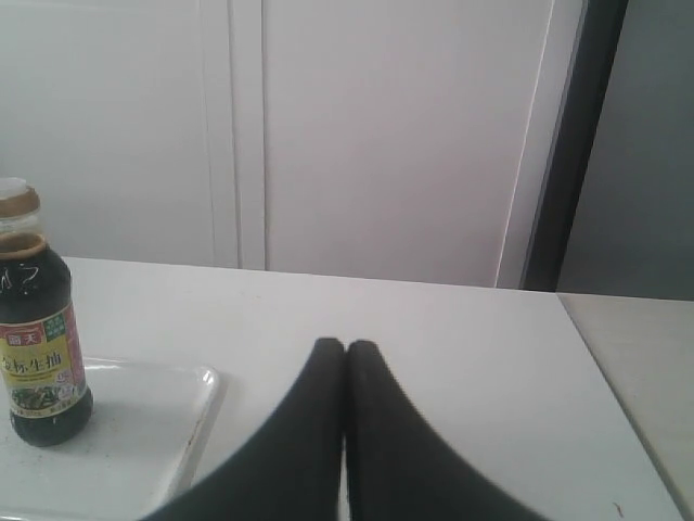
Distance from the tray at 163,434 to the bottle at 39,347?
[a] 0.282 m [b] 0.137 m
[b] 0.137 m
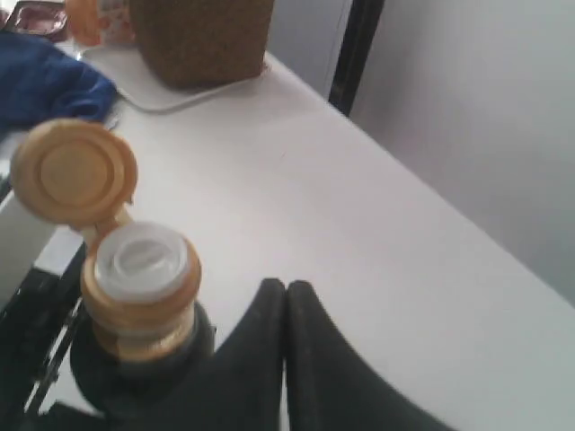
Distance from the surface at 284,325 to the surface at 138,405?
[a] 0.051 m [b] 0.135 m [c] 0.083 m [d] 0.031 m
[b] 0.135 m
